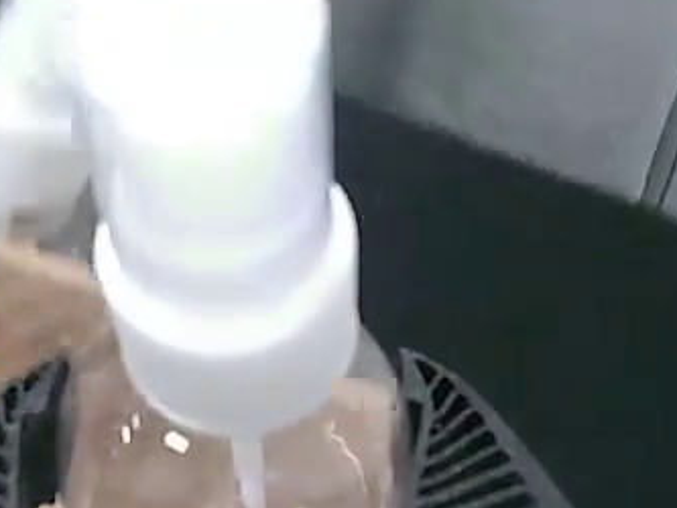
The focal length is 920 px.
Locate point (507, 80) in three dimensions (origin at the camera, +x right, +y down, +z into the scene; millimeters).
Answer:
(105, -109, 595)

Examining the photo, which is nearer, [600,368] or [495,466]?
[495,466]

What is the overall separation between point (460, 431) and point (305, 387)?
0.021 m

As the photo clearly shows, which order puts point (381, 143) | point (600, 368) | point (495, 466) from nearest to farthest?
point (495, 466)
point (600, 368)
point (381, 143)

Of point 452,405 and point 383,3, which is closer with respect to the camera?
point 452,405

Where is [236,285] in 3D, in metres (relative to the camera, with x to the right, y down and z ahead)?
(-0.009, 0.003, 0.086)

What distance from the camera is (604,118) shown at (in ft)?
2.002

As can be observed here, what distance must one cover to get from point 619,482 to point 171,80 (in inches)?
8.18

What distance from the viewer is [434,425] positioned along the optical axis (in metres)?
0.113

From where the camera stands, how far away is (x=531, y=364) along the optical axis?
267mm

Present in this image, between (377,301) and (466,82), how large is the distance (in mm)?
356

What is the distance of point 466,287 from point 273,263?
0.200 m

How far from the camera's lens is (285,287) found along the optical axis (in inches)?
3.51

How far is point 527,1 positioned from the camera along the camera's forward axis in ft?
1.831

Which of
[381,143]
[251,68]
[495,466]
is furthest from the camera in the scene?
[381,143]

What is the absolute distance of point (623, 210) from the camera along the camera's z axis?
311 mm

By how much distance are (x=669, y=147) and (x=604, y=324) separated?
17.35 inches

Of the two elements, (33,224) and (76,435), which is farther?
(33,224)

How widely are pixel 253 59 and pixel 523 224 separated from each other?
236 millimetres

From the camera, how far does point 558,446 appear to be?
0.252 metres

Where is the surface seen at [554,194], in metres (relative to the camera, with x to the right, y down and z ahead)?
(0.069, -0.020, 0.311)

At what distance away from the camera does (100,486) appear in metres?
0.109

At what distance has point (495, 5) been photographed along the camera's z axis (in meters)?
0.562
